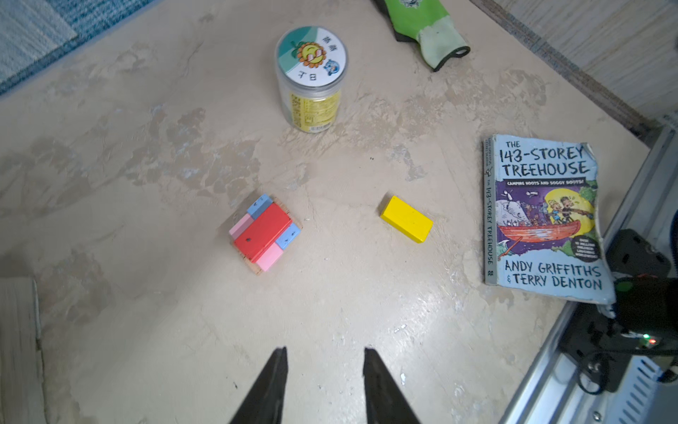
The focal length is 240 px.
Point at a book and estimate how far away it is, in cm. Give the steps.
Location: (545, 255)
Endpoints: (548, 141), (549, 295)
Span in pixels = √((549 - 548)² + (295 - 141)²) = 154 px
Actual span ≈ 19.5 cm
Depth = focal length · actual span / span in pixels = 240 · 19.5 / 154 = 30.4 cm
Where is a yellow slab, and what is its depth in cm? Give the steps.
Location: (401, 215)
Endpoints: (386, 206), (428, 234)
Span in pixels = √((428 - 386)² + (234 - 206)²) = 50 px
Actual span ≈ 6.2 cm
Depth = focal length · actual span / span in pixels = 240 · 6.2 / 50 = 29.8 cm
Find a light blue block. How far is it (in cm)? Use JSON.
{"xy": [293, 230], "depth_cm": 27.4}
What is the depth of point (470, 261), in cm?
31.3
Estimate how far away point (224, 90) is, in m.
0.343
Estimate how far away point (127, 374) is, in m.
0.254
